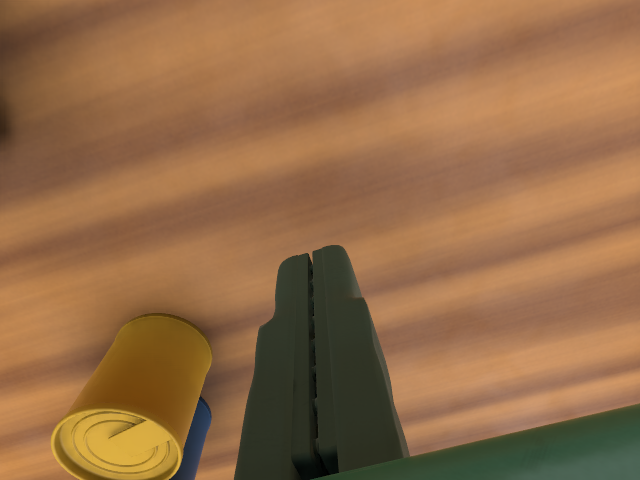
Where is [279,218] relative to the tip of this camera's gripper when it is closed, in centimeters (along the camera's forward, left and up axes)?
(3.3, 1.8, 1.4)

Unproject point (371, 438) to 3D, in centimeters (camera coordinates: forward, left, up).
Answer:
(6.1, -0.8, -3.1)

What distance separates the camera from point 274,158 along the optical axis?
166 millimetres

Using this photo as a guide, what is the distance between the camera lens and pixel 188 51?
14.7cm

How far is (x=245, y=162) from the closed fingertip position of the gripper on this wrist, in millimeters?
53

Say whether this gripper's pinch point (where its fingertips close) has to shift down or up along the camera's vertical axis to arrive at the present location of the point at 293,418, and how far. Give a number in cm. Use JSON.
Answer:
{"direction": "down", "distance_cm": 2.8}

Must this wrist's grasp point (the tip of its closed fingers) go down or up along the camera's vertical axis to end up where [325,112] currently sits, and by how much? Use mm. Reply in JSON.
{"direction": "up", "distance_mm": 57}

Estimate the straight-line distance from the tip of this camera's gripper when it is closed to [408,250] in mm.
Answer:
61

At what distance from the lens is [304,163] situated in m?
0.168

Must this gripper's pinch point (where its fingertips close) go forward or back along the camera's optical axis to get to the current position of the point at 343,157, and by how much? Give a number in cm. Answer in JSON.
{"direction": "forward", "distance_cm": 2.1}

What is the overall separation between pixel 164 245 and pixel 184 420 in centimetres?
7.9

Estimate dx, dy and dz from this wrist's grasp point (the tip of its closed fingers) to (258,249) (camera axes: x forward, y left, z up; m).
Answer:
(0.039, 0.029, 0.000)

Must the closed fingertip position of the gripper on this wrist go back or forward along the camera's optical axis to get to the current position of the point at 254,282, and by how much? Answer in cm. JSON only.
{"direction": "forward", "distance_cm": 4.8}

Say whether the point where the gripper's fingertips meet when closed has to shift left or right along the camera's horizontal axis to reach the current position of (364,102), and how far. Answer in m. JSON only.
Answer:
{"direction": "right", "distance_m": 0.019}

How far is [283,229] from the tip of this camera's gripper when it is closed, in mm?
40

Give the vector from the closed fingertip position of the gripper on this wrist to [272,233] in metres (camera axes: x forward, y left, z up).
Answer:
(0.036, 0.022, 0.008)

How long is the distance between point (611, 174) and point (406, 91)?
0.103 m

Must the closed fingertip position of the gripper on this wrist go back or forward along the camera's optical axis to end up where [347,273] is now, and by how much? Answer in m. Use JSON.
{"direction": "back", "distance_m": 0.039}

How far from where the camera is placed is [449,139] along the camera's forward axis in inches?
6.50

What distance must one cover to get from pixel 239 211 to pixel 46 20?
0.099 meters
